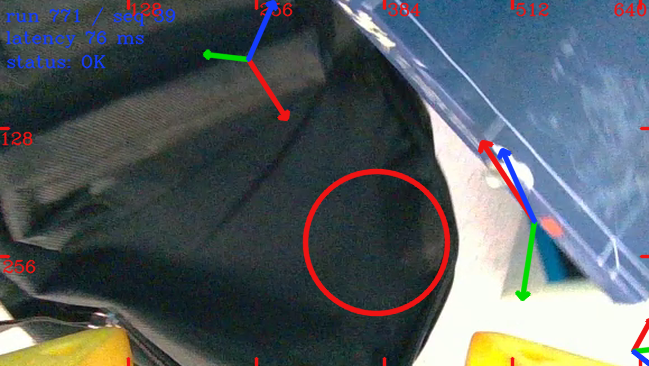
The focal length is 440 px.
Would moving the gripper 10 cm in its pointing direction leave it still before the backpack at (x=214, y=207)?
yep
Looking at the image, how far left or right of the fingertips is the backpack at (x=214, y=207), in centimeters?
left: 5 cm
